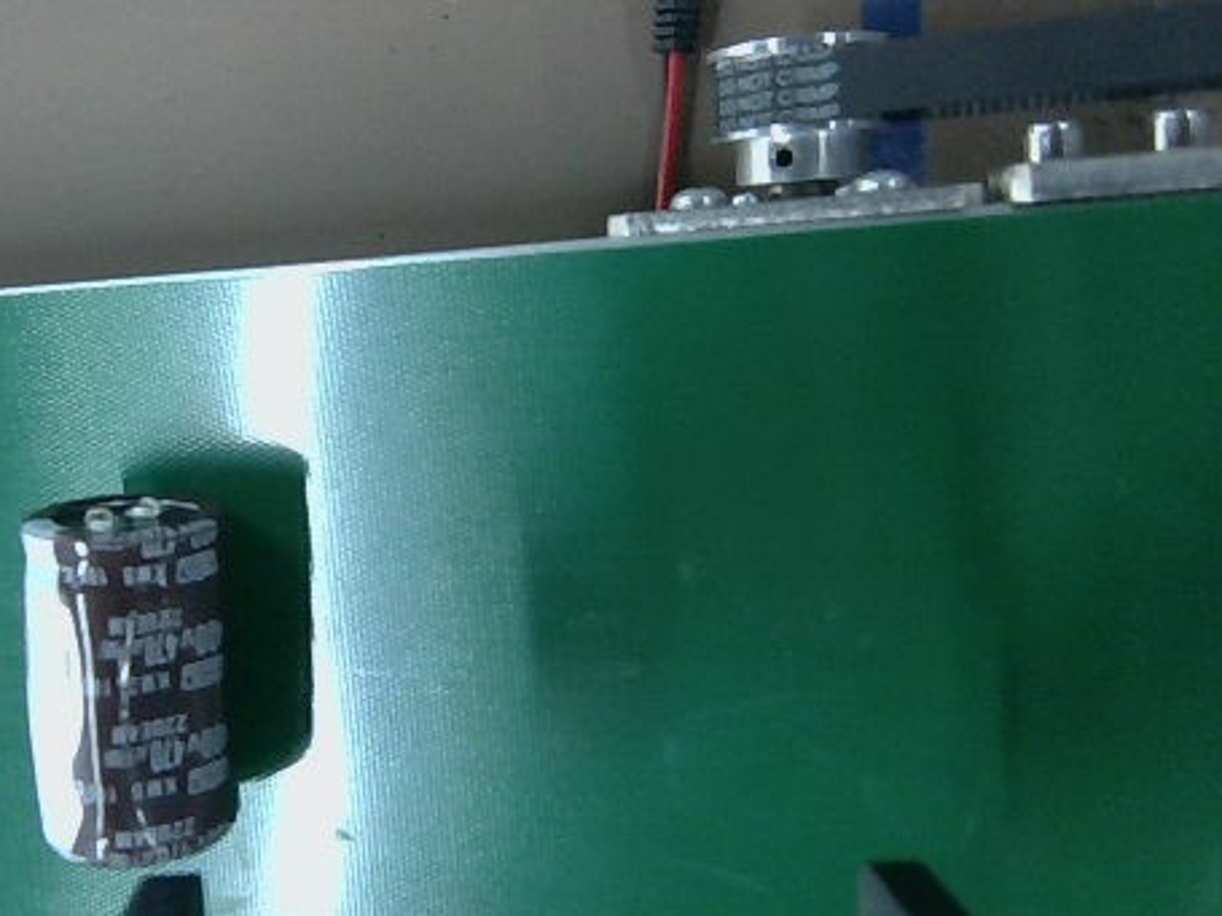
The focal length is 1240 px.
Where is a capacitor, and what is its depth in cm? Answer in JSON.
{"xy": [124, 619], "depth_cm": 18.4}
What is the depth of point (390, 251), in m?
0.252
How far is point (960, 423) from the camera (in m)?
0.165
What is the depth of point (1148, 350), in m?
0.157
